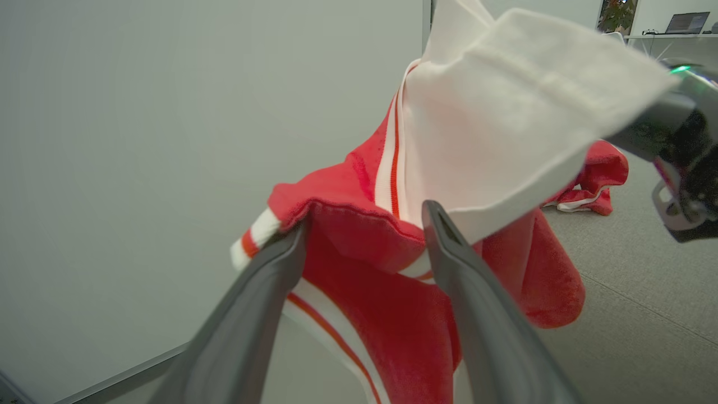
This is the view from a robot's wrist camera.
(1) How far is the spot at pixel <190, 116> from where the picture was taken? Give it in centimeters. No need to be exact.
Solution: 44
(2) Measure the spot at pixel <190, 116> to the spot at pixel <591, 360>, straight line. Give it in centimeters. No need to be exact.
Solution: 69
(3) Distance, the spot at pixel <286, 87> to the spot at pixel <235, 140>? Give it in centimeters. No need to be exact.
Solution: 14
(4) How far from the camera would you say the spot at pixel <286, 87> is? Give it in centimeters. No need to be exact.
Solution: 52
